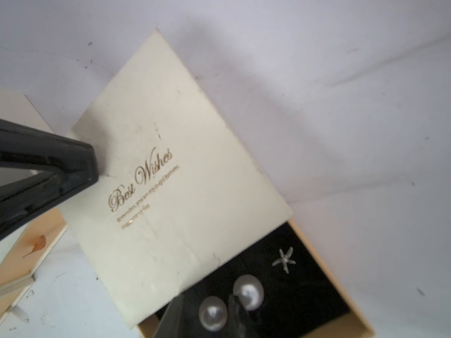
[request] The silver starfish at <283, 259> is the target. How far do I shift sideways and vertically to align in inches? Answer in a sentence.
[reply] The alignment correction needed for the silver starfish at <283, 259> in the gripper frame is 1.3 inches to the right and 0.7 inches up.
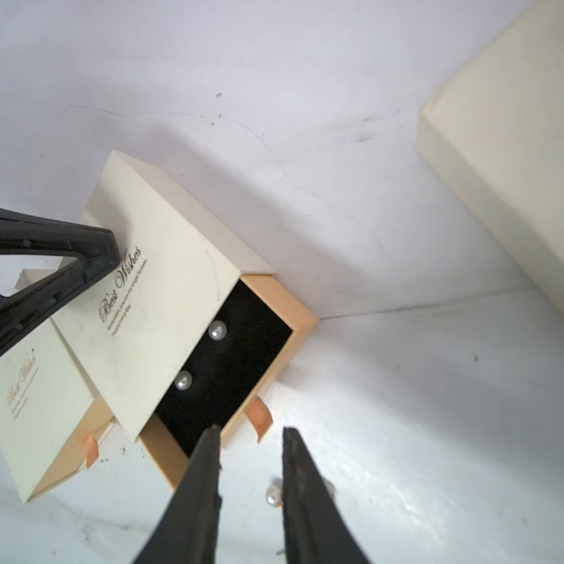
[request] The jewelry box at <168, 273> is the target. How far do I shift sideways and vertically to align in inches? Answer in a sentence.
[reply] The alignment correction needed for the jewelry box at <168, 273> in the gripper frame is 1.4 inches to the left and 1.1 inches up.
